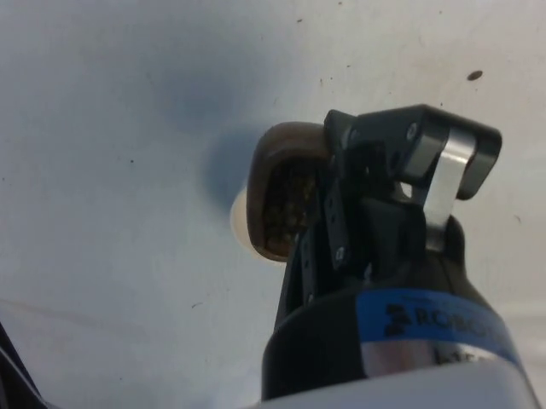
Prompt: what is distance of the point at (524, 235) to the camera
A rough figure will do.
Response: 51 cm

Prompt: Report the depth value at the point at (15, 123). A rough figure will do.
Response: 41 cm

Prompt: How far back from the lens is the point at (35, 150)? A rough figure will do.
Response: 43 cm

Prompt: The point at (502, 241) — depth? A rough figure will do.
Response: 52 cm

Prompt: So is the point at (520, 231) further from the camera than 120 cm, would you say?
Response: no

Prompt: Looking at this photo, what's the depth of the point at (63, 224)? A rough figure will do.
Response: 49 cm

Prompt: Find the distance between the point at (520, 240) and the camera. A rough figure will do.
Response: 51 cm

